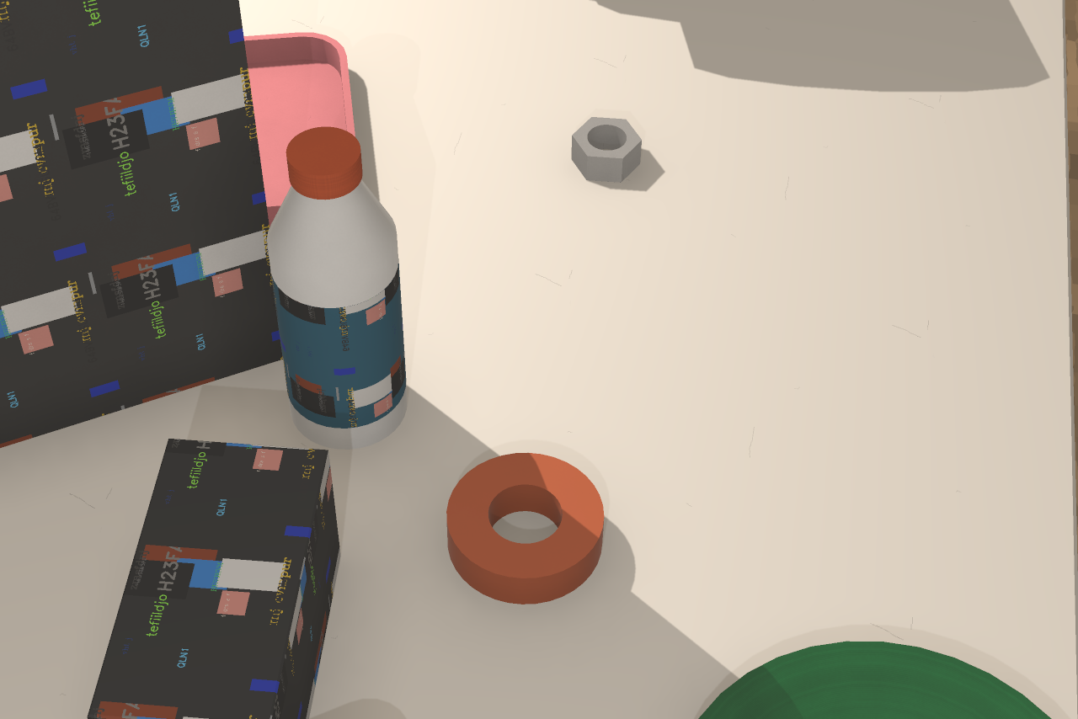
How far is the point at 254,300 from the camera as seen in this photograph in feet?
2.653

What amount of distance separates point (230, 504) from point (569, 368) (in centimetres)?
21.0

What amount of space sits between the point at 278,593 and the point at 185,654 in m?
0.041

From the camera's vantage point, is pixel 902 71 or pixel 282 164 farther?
pixel 902 71

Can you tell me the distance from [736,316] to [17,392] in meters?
0.342

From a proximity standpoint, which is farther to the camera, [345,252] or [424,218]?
[424,218]

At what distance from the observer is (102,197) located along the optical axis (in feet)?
2.394

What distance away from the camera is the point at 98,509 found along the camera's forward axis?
782 millimetres

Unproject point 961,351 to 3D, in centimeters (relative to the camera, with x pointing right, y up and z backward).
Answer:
(20.5, 0.4, -85.4)

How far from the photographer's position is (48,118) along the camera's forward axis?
69.1 centimetres

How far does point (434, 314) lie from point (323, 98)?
0.175m

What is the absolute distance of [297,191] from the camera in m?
0.713

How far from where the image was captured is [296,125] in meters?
0.956

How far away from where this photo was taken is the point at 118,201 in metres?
0.735

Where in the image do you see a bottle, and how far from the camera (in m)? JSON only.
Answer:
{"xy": [338, 296], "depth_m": 0.734}

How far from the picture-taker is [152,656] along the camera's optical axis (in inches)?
25.39

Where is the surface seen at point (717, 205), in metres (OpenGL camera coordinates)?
(0.093, 0.080, -0.922)

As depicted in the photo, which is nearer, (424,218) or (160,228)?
(160,228)
